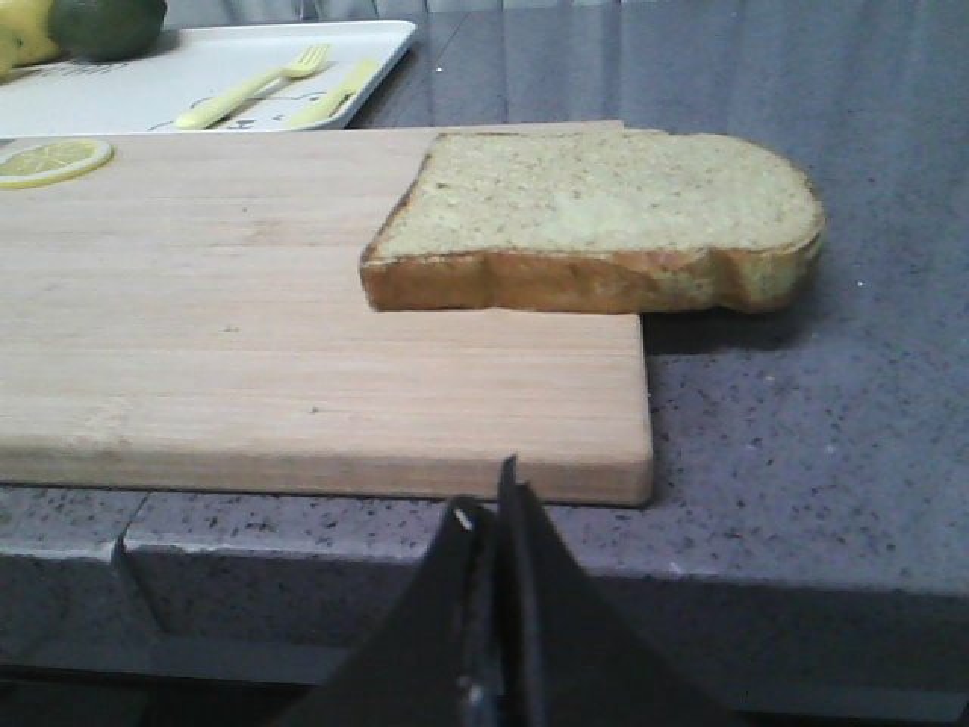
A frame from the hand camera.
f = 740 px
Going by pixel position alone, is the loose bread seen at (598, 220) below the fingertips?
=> No.
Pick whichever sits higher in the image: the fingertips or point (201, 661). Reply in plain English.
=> In the image, the fingertips appear higher than point (201, 661).
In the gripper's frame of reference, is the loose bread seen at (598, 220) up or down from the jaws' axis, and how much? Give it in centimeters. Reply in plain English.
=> Viewed through the wrist-mounted camera, the loose bread seen at (598, 220) is displaced vertically from the gripper's boresight by 2.4 centimetres up.
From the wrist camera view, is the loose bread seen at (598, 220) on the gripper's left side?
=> No.
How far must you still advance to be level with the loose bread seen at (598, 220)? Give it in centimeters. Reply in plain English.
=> Ignoring sideways offset, the loose bread seen at (598, 220) is ahead of the fingertips along the tool axis by 14.2 centimetres.
